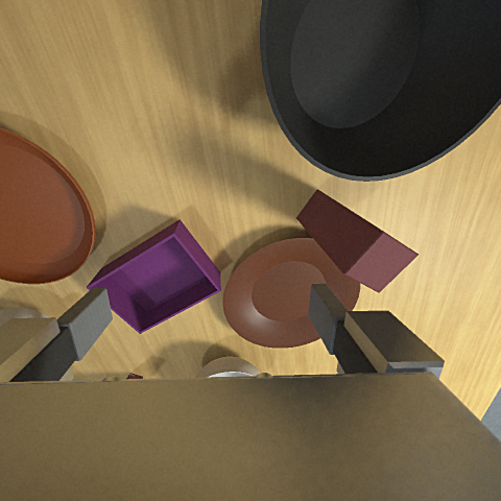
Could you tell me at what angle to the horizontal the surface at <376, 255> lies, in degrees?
0 deg

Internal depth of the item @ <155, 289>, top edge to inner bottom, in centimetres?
3.5 cm

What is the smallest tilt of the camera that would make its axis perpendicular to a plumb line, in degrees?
61 deg

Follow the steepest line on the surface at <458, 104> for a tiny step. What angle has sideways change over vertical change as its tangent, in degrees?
24 deg

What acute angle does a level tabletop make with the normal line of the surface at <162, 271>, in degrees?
90 deg

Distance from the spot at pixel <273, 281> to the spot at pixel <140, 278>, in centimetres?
16.3 cm

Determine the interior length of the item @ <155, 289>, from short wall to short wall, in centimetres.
10.8 cm

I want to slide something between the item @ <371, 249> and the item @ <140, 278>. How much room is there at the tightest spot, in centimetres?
10.9 cm

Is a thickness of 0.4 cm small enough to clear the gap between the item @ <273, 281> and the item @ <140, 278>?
yes

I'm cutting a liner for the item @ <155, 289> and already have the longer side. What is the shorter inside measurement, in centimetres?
7.7 cm

